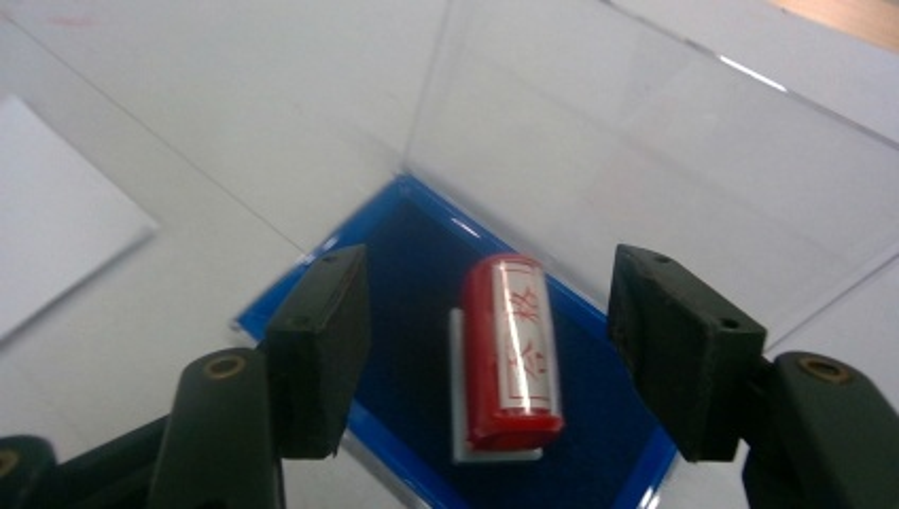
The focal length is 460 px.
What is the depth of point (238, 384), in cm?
6.4
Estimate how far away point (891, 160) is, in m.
0.224
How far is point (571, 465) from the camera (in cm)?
13.6
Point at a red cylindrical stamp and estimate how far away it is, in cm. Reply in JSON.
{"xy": [516, 420], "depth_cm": 11.8}
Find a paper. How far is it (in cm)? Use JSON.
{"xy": [73, 223], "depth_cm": 17.9}
